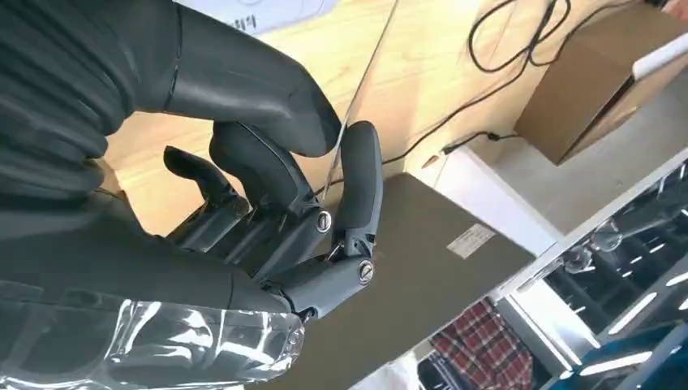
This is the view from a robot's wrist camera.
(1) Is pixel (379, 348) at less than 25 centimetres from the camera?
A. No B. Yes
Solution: A
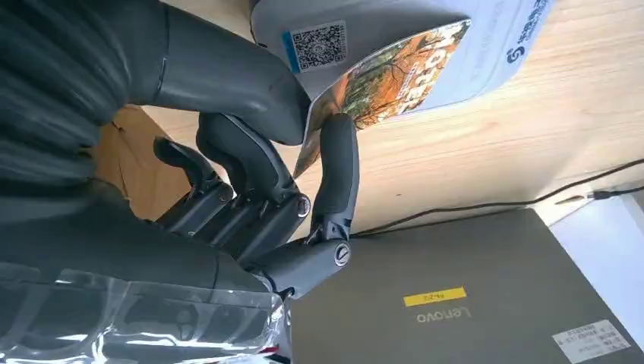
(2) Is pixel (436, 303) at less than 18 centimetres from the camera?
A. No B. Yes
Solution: A
